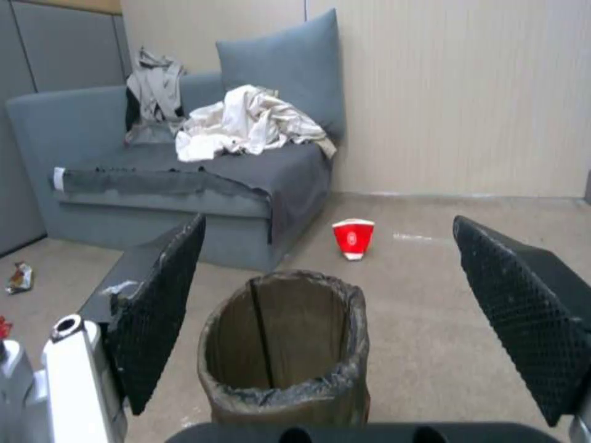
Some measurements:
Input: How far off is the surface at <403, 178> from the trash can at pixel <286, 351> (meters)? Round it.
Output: Roughly 1.19 m.
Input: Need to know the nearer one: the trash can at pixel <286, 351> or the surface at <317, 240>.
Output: It's the trash can at pixel <286, 351>.
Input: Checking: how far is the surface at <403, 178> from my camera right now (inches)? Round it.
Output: Estimated at 61 in.
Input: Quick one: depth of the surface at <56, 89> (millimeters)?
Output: Roughly 1647 mm.
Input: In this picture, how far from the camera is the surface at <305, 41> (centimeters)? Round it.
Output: Depth: 141 cm.
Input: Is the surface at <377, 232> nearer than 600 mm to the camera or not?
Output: No.
